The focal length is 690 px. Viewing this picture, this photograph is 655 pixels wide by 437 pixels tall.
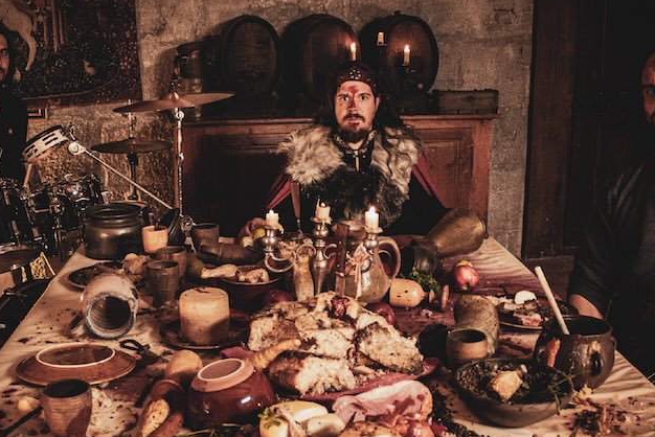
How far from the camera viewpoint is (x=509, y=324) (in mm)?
2455

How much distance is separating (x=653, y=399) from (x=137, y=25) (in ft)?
16.6

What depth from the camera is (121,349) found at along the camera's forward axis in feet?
7.39

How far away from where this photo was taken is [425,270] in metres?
2.82

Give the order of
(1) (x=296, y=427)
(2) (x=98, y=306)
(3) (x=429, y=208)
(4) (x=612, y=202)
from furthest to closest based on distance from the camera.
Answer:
1. (3) (x=429, y=208)
2. (4) (x=612, y=202)
3. (2) (x=98, y=306)
4. (1) (x=296, y=427)

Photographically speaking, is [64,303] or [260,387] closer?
[260,387]

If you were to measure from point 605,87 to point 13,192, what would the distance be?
534cm

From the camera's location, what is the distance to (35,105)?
19.0ft

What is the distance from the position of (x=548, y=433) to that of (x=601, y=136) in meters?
5.60

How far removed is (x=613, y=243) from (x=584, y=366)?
1515 mm

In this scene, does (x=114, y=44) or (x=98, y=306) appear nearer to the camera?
(x=98, y=306)

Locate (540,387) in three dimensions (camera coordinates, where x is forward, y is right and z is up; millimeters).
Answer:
(1870, 564, -451)

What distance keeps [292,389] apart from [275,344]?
159 millimetres

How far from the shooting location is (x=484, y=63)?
6.46 meters

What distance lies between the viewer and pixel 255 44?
567cm

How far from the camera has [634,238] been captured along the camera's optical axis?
316 cm

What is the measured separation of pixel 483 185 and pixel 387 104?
1.89 metres

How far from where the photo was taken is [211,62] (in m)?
5.84

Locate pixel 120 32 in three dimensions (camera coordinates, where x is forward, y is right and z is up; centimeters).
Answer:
(579, -175, 157)

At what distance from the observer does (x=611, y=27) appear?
666cm

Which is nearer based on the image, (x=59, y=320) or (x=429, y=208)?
(x=59, y=320)

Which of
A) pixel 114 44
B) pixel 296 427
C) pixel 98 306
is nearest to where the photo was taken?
pixel 296 427

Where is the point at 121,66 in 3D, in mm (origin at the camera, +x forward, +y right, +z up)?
(5842, -1760, 1302)
